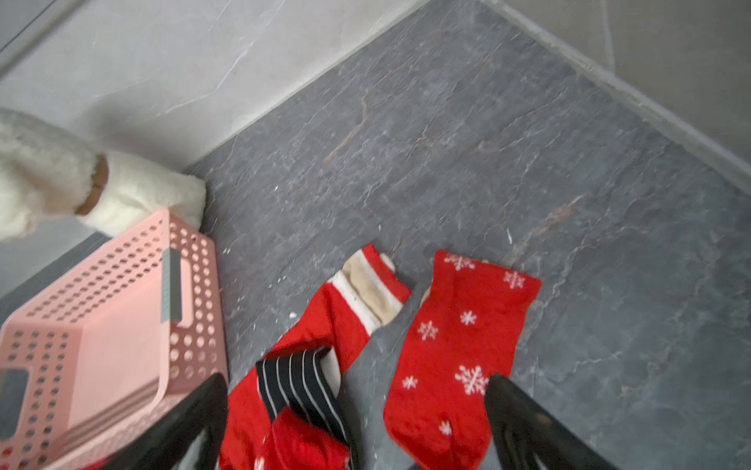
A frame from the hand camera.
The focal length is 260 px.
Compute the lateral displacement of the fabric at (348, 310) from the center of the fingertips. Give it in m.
0.016 metres left.
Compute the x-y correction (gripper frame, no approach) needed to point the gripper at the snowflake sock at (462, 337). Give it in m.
0.079 metres right / 0.073 metres down.
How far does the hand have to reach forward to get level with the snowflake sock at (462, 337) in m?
0.092 metres.
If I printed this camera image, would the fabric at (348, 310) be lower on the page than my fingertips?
No.
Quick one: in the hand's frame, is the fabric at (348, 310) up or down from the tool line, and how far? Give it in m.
0.095 metres down.
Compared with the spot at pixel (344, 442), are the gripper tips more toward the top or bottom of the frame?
Top.
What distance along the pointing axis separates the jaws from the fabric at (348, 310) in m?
0.145 metres.
